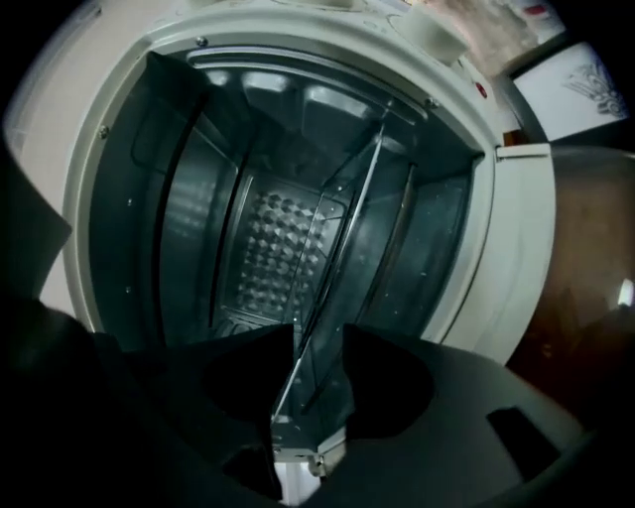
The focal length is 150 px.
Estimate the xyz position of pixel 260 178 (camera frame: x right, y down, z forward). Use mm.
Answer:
(-105, -136, 253)

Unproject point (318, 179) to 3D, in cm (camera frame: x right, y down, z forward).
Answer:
(0.4, -10.9, 21.5)

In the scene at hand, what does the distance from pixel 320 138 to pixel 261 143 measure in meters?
0.077

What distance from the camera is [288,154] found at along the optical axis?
159mm

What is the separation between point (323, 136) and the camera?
0.344ft

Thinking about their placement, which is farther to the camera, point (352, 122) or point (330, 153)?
point (330, 153)

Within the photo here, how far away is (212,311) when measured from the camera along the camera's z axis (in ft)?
0.785

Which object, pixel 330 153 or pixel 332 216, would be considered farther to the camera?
pixel 332 216

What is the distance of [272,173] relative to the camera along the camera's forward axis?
0.794 ft

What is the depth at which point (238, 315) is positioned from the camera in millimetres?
296

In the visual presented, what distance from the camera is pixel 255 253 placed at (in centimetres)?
28.4

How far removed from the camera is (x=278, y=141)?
131 millimetres

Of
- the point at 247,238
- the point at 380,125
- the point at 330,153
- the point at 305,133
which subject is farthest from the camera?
the point at 247,238

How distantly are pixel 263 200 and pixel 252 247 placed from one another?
3.65 inches

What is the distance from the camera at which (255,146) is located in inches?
5.93

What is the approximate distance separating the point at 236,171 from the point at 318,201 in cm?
15.4

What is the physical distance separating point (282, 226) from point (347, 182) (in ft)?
0.493
